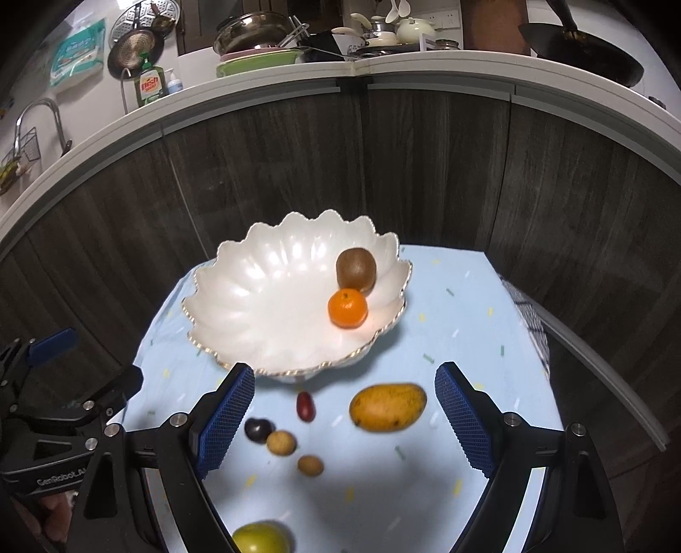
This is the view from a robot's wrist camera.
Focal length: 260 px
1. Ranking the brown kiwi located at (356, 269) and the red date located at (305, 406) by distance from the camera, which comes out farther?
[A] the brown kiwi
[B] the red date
A
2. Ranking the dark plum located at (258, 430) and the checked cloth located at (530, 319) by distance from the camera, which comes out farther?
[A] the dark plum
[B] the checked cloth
B
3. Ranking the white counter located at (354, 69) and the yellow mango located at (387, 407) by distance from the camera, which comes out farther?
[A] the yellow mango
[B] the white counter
B
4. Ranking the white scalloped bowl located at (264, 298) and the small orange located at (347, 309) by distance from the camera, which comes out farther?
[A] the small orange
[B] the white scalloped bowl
B
